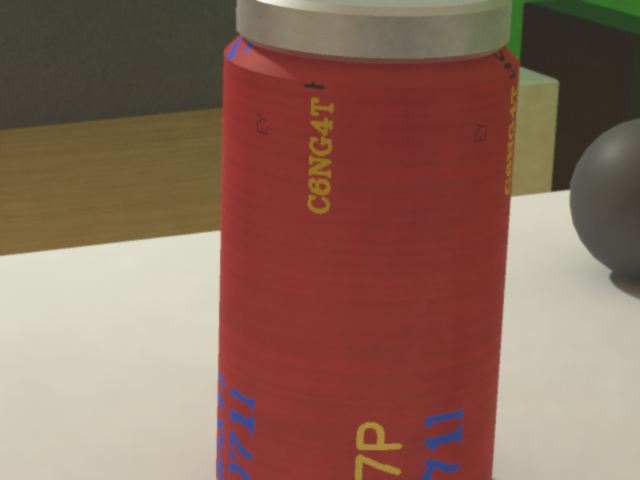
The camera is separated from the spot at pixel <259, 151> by 48.9 cm.
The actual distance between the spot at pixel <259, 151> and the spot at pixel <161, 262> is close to 27.5 cm.
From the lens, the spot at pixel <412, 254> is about 48.6 cm away.
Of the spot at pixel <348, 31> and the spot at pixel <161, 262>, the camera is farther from the spot at pixel <161, 262>.
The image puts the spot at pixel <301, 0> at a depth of 47.6 cm.
